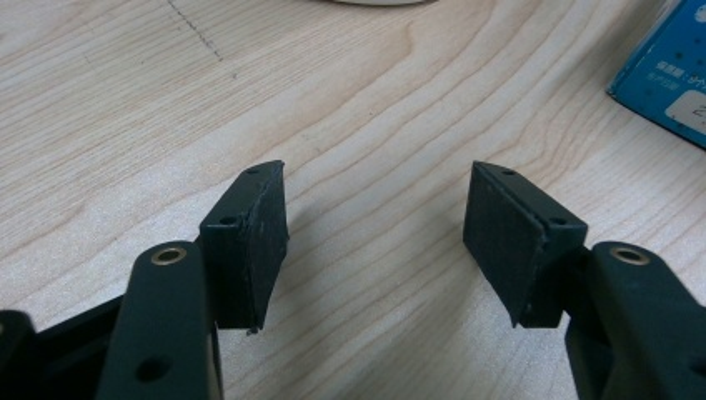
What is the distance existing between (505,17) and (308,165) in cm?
10.9

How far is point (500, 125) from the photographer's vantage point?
0.13 metres

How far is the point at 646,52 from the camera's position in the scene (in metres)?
0.12

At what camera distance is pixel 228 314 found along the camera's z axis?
0.07 metres

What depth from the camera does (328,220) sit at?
4.36 inches

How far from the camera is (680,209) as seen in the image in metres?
0.11

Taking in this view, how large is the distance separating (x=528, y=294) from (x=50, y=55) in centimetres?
18.3

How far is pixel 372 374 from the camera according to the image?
92mm

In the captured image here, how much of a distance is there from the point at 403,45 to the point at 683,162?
0.11 meters

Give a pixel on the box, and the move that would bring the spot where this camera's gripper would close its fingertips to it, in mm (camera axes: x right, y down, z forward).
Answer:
(666, 79), offset (92, -41, 5)

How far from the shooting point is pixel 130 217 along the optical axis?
0.361 feet

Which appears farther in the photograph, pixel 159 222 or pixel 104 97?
pixel 104 97

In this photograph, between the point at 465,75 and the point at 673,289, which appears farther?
the point at 465,75

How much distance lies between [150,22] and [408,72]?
0.357 feet

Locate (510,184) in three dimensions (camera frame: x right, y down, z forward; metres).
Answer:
(0.035, -0.004, 0.080)

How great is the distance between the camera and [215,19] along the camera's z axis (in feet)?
0.49

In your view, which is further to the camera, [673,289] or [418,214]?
[418,214]

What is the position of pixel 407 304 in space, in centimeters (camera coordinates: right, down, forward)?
(1.5, 2.9, 10.0)
